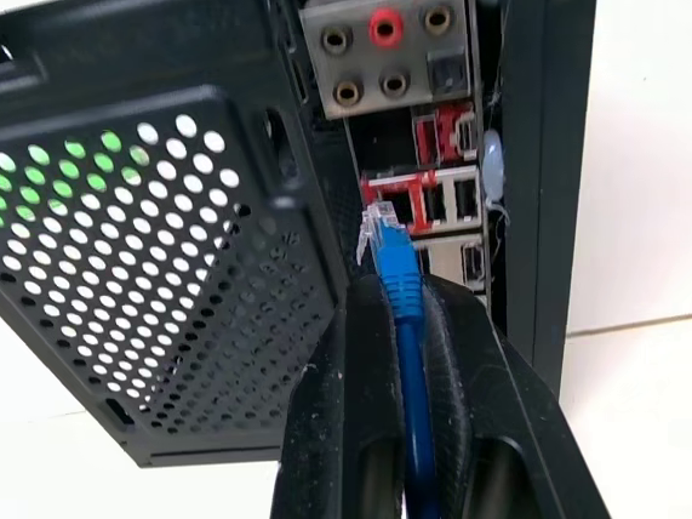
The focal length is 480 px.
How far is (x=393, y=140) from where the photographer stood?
4.98 inches

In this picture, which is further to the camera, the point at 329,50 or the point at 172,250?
the point at 172,250

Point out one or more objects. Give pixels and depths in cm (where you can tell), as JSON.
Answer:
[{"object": "blue ethernet cable", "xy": [405, 296]}, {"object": "port", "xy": [398, 203], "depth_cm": 13.4}]

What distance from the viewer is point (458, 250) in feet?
0.466

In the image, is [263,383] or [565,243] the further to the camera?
[263,383]

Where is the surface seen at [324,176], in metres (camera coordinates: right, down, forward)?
(-0.006, -0.023, 0.130)

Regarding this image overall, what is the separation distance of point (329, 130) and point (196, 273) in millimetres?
65

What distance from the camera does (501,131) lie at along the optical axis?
0.118 m

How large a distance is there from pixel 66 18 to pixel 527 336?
15.7cm

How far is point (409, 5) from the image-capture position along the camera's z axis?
10.2 cm

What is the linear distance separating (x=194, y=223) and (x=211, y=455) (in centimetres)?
12.5

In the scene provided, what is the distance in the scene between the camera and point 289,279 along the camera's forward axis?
6.03 inches

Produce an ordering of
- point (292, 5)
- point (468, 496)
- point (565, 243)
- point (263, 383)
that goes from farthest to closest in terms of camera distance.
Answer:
point (263, 383) > point (565, 243) > point (292, 5) > point (468, 496)

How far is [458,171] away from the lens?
0.417ft

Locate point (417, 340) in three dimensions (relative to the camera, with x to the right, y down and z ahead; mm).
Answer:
(12, 14, 83)

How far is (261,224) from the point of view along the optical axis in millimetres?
140

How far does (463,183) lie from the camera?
5.09 inches

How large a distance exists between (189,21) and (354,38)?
37 mm
